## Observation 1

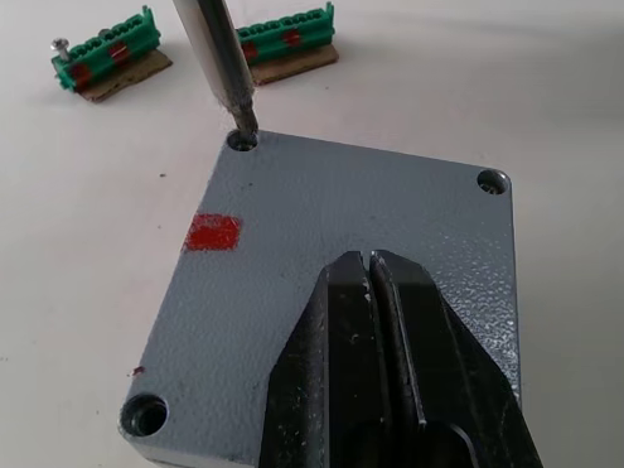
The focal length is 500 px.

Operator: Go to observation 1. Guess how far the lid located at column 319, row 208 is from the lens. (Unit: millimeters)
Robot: 111mm.
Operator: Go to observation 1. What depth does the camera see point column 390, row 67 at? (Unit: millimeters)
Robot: 230mm.
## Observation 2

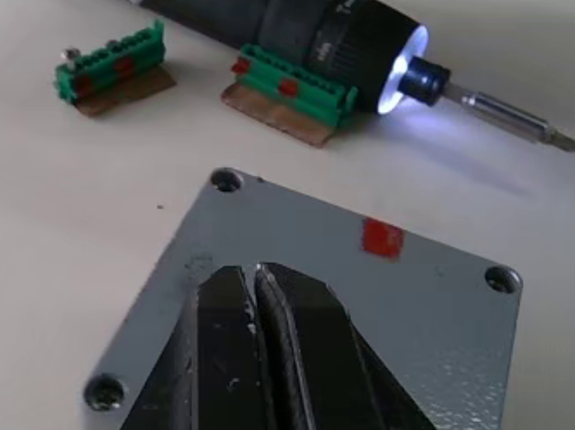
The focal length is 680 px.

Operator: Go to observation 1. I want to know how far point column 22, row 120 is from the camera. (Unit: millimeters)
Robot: 204mm.
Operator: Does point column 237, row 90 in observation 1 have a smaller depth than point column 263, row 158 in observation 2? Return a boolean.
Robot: True
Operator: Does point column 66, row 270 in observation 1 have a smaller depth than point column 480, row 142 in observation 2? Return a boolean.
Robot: True
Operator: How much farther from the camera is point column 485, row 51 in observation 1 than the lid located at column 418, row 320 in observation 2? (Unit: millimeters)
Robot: 90mm.
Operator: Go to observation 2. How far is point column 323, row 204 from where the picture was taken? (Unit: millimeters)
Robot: 174mm.
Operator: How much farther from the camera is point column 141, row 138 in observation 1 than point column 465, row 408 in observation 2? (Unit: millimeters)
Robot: 62mm.
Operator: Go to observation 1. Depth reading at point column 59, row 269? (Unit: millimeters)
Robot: 167mm.
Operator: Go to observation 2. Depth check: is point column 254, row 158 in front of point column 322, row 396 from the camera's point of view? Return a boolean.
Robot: False
